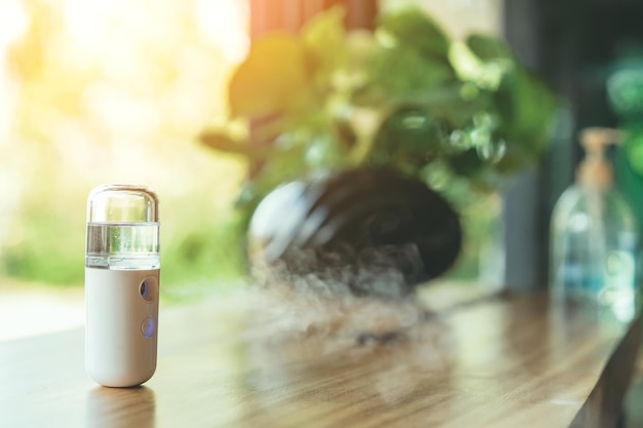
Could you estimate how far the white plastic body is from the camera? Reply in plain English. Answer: Its depth is about 70.5 cm.
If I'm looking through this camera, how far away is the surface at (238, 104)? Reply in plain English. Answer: The depth is 111.1 cm.
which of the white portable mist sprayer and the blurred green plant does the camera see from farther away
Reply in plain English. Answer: the blurred green plant
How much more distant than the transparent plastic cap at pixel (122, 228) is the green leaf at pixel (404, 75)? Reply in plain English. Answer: Roughly 38.0 cm farther from the camera.
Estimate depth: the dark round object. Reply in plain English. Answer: The camera is 100.1 cm from the dark round object.
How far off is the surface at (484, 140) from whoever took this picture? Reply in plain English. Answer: I'd say 112.2 cm.
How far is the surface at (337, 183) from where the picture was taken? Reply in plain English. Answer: 102.7 cm.
